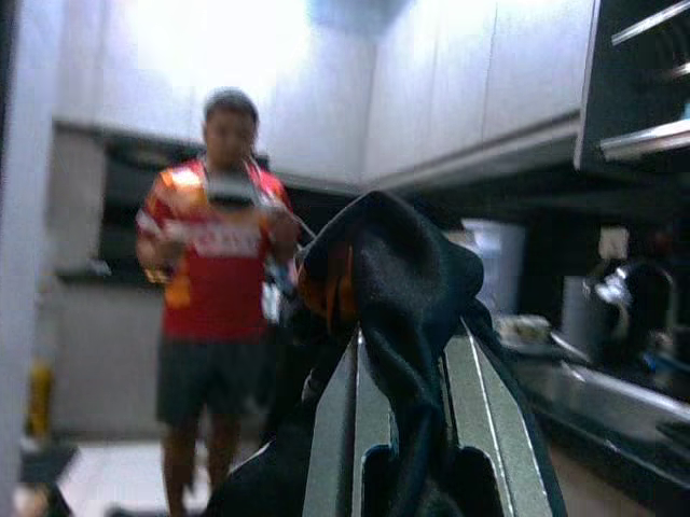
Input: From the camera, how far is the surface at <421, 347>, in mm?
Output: 80 millimeters
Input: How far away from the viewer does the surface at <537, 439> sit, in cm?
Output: 7.0 centimeters
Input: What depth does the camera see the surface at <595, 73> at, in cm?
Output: 89.7 centimeters
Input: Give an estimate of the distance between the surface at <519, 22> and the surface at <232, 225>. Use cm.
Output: 93.4 centimeters
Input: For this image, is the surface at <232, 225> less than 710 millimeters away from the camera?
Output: no
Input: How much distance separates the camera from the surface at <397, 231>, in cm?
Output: 10.8 centimeters
